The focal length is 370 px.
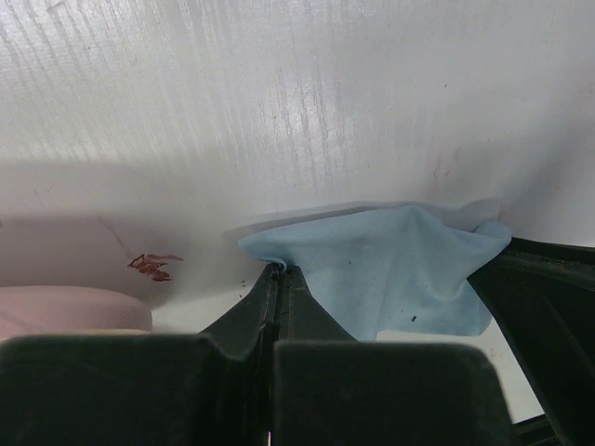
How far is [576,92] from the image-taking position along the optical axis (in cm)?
14.0

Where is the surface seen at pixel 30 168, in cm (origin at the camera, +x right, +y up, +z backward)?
(-8.1, 1.8, -10.8)

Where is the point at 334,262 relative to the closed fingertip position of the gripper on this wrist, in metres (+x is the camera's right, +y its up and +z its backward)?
(0.021, 0.004, -0.005)

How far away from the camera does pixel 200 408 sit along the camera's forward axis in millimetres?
36

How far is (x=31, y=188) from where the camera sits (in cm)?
11.1

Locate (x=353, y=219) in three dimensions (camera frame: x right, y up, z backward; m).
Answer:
(0.021, 0.003, -0.144)

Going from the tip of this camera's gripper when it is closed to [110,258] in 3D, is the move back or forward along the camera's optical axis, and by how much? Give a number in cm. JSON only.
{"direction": "back", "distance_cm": 1.9}

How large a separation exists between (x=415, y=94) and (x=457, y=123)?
23mm

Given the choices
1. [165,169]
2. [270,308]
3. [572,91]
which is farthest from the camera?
[572,91]

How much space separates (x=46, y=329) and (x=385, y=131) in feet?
0.382

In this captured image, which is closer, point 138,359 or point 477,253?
point 138,359

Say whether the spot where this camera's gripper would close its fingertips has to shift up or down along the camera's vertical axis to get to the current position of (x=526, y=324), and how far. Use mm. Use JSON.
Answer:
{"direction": "down", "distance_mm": 20}

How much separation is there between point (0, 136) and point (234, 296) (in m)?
0.095

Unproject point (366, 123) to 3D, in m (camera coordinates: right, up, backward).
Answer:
(0.023, 0.036, -0.126)

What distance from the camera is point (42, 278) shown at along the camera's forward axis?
0.128 m

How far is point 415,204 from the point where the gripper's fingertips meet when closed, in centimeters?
6.1

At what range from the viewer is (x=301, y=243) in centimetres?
14.4

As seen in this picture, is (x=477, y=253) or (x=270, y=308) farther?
(x=477, y=253)

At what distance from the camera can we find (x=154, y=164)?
116mm

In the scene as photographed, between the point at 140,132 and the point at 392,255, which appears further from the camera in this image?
the point at 392,255

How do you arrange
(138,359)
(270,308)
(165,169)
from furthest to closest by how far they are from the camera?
(165,169)
(270,308)
(138,359)

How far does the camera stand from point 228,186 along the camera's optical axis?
127mm

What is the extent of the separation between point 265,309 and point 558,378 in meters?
0.119

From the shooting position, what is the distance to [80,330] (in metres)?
0.087

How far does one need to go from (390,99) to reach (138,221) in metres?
0.096

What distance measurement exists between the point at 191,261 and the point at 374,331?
0.098 m

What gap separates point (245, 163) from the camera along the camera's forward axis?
12.4cm
